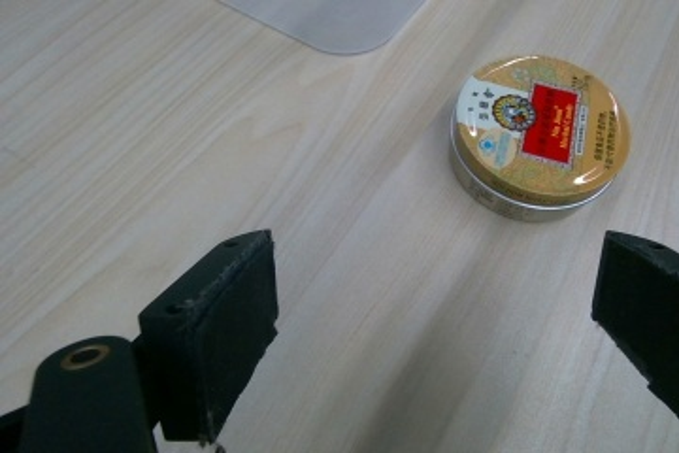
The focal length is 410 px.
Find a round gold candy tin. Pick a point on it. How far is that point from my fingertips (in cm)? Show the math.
Where the fingertips would meet: at (437, 250), depth ≈ 11.2 cm
Round gold candy tin: at (540, 119), depth ≈ 16.3 cm
Ahead = object depth − fingertip depth = 16.3 − 11.2 = 5.1 cm
Right of the fingertips ≈ 4.6 cm
Down from the fingertips ≈ -4.9 cm
Straight-line distance = √(ahead² + right² + down²) = √(5.1² + 4.6² + (-4.9)²) = 8.4 cm
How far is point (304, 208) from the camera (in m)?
0.170
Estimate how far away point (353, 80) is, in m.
0.199
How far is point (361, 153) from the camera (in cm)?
18.2
